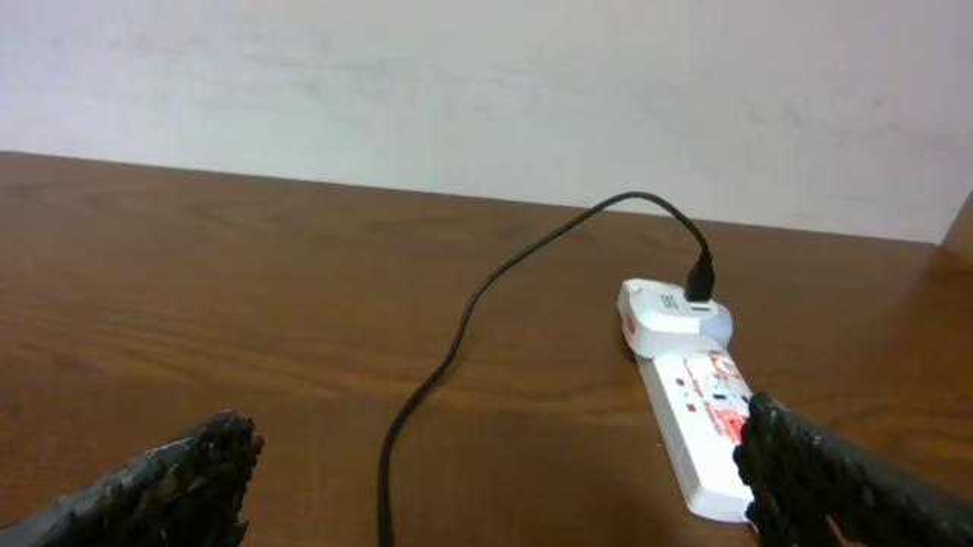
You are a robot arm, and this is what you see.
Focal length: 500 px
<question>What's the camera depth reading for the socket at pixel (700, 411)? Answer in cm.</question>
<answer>30.0 cm</answer>
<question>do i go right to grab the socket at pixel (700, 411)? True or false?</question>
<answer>True</answer>
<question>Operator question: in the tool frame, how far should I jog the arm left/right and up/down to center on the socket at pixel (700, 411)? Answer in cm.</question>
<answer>Right: 13.2 cm, down: 13.2 cm</answer>
